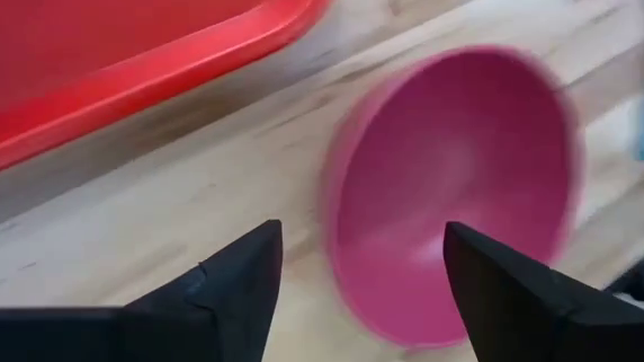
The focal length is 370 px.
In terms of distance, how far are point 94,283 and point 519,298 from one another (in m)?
0.20

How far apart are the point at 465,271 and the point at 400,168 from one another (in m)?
0.14

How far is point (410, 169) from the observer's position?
225mm

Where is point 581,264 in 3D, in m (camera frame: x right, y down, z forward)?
(0.256, 0.082, 0.346)

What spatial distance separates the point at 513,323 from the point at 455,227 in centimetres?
3.3

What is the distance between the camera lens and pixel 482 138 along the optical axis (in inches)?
8.50

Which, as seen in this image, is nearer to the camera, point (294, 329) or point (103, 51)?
point (103, 51)

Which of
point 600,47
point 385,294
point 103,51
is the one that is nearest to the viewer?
point 103,51

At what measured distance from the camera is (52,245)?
182mm

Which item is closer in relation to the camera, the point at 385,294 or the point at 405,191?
the point at 385,294

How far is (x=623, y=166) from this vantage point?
1.085 feet

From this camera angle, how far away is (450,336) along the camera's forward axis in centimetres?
19.0

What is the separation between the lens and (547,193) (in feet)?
0.67

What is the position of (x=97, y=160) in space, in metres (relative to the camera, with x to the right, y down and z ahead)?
(-0.109, -0.010, 0.180)

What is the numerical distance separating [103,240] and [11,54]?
0.09 metres

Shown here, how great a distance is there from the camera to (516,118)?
193 millimetres

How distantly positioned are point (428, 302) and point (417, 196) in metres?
0.07

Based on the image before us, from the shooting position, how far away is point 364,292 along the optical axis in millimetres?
180

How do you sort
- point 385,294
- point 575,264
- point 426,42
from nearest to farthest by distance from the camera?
point 385,294, point 426,42, point 575,264

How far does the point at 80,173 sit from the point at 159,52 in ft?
0.23

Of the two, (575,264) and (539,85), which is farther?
(575,264)

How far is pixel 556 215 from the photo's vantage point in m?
0.20

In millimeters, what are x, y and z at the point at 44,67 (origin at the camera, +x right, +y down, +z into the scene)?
(-119, -49, 159)
